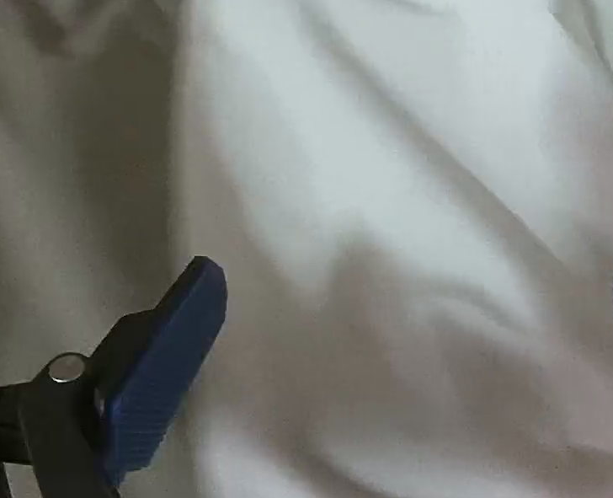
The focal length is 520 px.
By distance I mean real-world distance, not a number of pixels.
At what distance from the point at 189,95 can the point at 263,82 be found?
0.096 feet

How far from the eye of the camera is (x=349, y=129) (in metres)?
0.181

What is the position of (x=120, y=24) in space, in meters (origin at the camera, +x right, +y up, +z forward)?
(-0.082, 0.087, 0.194)

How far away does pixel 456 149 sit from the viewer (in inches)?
7.00

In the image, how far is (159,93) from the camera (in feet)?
0.608

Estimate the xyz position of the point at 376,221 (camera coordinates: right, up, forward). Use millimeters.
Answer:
(23, 9, 169)

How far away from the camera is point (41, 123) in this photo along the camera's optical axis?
0.531 ft

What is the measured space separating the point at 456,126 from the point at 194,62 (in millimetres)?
106

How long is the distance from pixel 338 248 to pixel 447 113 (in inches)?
2.63

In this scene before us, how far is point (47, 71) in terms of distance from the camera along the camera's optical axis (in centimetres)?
17.5

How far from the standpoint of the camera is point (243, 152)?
0.599 feet

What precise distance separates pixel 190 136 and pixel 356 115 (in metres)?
0.061

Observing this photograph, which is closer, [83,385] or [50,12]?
[83,385]

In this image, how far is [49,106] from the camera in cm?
16.7

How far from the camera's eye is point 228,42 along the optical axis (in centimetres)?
19.8

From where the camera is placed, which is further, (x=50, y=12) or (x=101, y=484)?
(x=50, y=12)

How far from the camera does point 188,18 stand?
0.654 ft

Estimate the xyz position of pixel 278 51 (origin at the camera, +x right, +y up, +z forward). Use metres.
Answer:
(-0.013, 0.077, 0.197)

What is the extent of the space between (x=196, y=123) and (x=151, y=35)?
0.048 meters

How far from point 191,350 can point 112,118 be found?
0.355 feet
